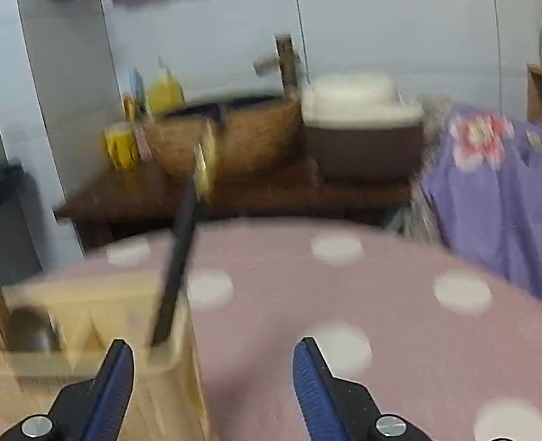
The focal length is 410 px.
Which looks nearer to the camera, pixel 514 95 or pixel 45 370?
pixel 45 370

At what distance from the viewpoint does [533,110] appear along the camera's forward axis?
3.350 feet

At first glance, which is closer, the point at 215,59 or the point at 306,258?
the point at 306,258

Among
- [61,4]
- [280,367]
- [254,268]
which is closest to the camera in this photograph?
[280,367]

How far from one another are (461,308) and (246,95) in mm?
825

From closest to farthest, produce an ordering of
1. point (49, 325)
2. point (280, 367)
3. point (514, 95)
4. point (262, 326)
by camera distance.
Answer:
point (49, 325) → point (280, 367) → point (262, 326) → point (514, 95)

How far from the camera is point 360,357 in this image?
14.36 inches

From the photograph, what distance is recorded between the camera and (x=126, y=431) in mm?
194

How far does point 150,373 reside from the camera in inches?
6.78

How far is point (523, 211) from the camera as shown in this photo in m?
0.650

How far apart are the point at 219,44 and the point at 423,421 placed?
1.091 m

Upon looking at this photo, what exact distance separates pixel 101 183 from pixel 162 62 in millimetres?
427

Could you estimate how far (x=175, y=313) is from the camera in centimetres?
20.5

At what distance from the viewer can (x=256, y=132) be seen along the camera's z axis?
801 millimetres

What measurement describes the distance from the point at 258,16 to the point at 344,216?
645 millimetres

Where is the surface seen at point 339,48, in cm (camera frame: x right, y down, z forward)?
(20.5, -48.5, 107.4)

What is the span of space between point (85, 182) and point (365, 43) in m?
0.865

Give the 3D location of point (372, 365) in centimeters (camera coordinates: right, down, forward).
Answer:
(9.7, 13.2, 35.3)

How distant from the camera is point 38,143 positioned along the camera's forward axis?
86.5 centimetres

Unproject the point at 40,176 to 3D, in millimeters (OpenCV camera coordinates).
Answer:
(-572, -118, 903)

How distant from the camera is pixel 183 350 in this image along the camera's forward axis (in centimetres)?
19.2

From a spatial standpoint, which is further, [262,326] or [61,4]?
[61,4]

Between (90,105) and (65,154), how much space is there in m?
0.193
